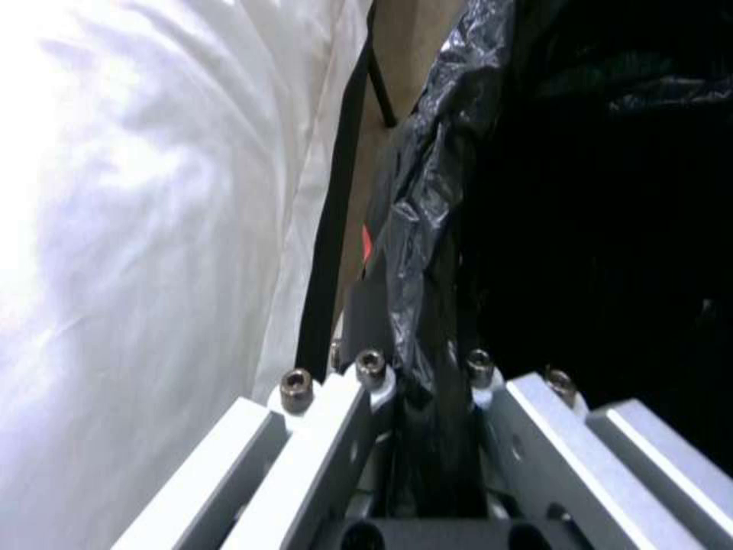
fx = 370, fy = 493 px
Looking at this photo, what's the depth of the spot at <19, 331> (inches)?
5.7 in.

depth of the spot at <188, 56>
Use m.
0.208 m.

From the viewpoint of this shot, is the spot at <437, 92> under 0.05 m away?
Nope.

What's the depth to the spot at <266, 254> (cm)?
25.6 cm.

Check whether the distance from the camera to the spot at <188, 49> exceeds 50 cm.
Nope.

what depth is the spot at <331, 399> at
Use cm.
8.3 cm.

